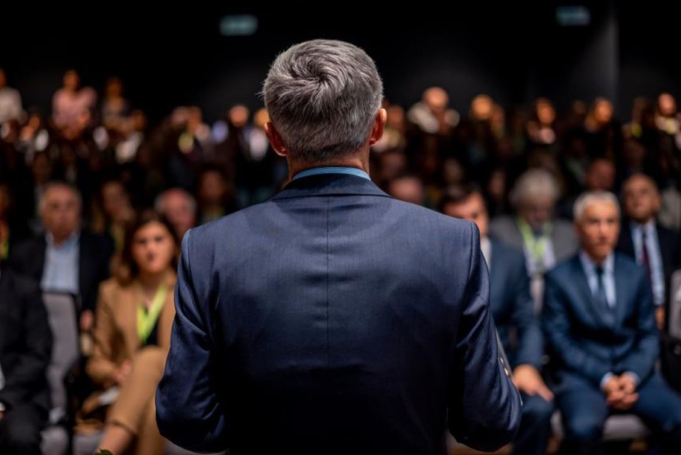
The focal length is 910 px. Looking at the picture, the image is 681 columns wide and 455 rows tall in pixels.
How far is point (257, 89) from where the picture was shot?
15206mm

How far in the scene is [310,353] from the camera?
1380 millimetres

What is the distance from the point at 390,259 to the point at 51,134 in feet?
23.0

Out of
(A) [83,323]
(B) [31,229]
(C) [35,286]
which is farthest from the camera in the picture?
(B) [31,229]

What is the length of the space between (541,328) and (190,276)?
9.33 ft

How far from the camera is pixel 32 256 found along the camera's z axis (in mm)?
5207

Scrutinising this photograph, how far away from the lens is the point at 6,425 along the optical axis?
3431mm

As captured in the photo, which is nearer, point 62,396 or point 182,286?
point 182,286

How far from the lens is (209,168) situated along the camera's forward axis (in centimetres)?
621

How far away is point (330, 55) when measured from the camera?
1393 millimetres

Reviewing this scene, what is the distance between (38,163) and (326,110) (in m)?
5.86

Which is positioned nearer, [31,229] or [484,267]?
[484,267]

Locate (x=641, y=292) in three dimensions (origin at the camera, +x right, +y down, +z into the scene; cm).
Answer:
(130, 28, 394)

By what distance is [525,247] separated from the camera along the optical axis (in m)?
5.17

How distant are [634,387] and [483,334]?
8.34 feet

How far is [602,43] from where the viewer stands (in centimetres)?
1345

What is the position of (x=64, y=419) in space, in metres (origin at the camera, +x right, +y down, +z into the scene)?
(-1.11, 0.77, 3.63)

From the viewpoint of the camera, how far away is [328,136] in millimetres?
1408

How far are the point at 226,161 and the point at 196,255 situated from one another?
6730 mm

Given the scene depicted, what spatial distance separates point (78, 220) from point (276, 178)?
2763 mm

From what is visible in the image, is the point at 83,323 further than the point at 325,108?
Yes

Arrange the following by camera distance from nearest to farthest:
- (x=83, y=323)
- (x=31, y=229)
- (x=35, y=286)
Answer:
1. (x=35, y=286)
2. (x=83, y=323)
3. (x=31, y=229)

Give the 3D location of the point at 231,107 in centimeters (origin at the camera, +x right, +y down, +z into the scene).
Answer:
(-191, -212, 1597)
